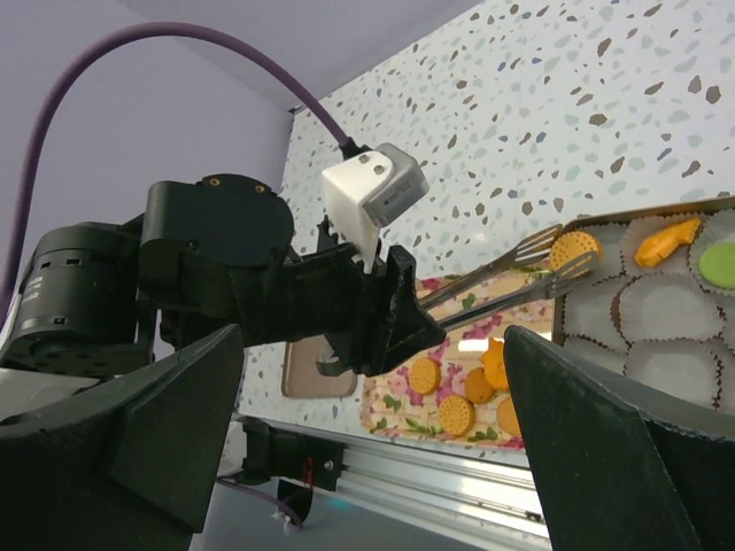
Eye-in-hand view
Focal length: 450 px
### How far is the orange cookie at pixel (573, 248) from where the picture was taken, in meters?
Around 0.469 meters.

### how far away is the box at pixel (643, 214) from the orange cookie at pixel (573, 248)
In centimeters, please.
Around 7.1 centimeters.

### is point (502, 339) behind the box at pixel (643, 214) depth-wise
Yep.

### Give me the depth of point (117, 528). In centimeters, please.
Around 7.9 centimeters.

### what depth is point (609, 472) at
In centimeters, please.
Around 8.2 centimeters.

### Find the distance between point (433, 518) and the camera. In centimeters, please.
Around 53.8 centimeters.

